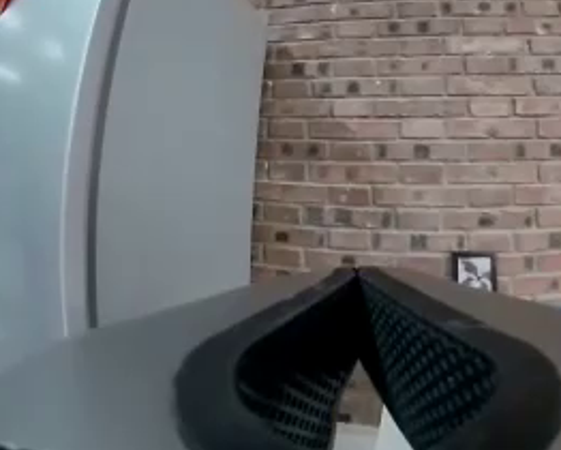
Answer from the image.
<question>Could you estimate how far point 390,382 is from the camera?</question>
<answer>It's roughly 10 centimetres from the lens.</answer>
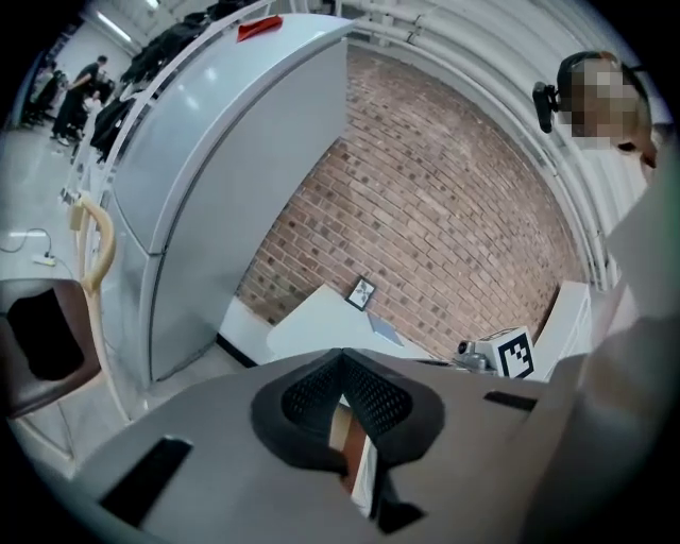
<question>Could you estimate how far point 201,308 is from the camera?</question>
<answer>It's roughly 56 centimetres from the lens.</answer>
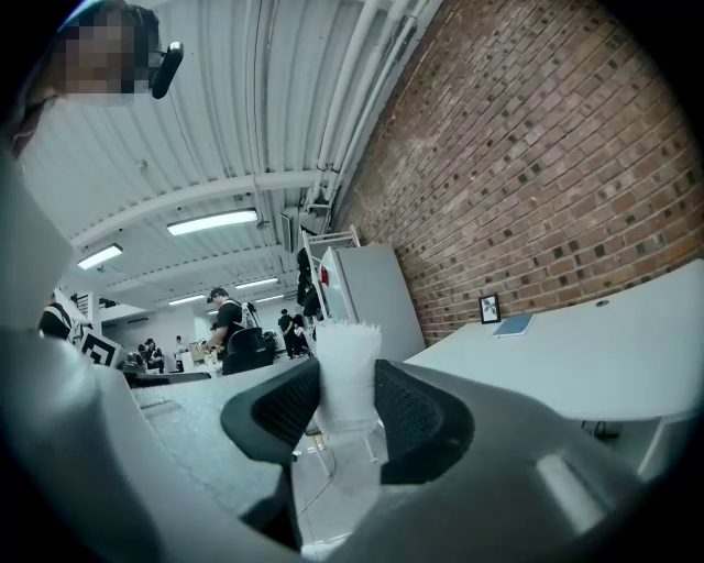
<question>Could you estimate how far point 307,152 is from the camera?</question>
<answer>It's roughly 167 centimetres from the lens.</answer>
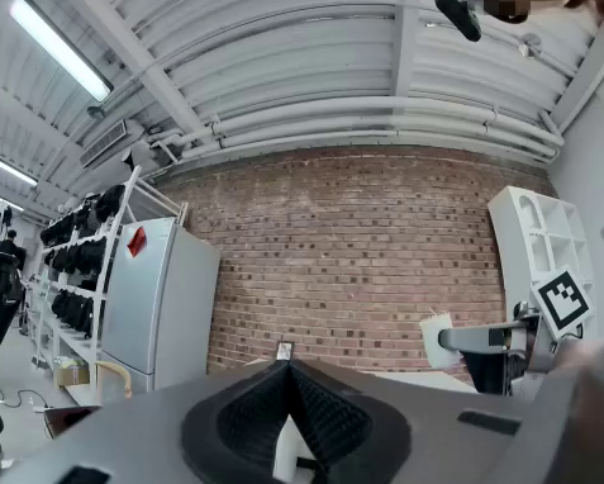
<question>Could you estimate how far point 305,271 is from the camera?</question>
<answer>It's roughly 131 centimetres from the lens.</answer>
